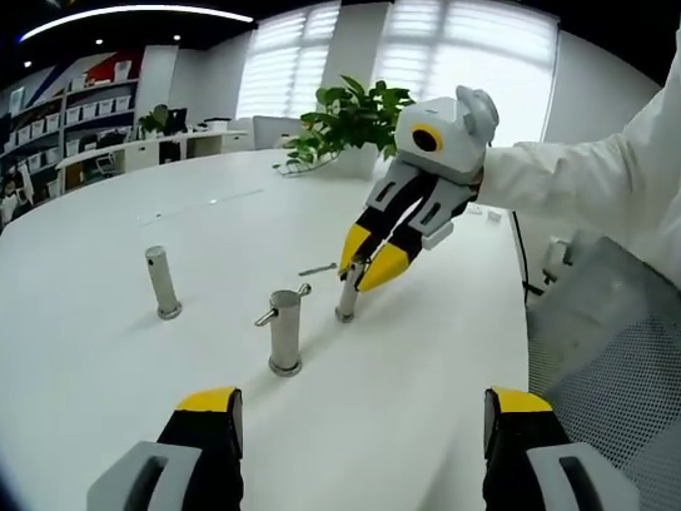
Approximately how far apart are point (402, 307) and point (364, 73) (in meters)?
2.81

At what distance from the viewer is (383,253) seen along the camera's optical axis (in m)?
0.21

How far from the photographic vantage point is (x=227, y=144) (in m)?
2.73

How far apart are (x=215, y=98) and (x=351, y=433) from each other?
205.33 inches

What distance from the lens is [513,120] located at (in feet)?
5.66

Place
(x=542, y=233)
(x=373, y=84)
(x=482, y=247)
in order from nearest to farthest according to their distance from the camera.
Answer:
(x=482, y=247)
(x=542, y=233)
(x=373, y=84)

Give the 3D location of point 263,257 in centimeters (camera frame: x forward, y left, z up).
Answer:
(32.8, 9.8, -0.1)

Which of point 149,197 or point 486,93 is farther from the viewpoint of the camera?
point 149,197

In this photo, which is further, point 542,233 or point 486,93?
point 542,233

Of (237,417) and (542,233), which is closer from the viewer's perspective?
(237,417)

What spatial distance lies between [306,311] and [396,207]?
0.426 ft

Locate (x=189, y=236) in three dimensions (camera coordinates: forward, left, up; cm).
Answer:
(34.9, 22.4, 3.2)

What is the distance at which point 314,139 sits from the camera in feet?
2.57

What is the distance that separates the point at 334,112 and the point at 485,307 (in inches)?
32.87

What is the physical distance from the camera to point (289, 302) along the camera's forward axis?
0.520 ft

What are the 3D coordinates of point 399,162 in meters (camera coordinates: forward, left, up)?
(0.247, -0.057, 0.093)

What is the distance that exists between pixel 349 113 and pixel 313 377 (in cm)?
80.3

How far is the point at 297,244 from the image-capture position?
14.63 inches

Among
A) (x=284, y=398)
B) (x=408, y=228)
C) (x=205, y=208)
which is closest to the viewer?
(x=284, y=398)

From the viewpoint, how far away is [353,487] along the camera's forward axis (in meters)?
0.11

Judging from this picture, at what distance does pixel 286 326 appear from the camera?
161 millimetres

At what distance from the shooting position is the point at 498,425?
0.07m

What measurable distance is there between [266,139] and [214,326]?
64.29 inches
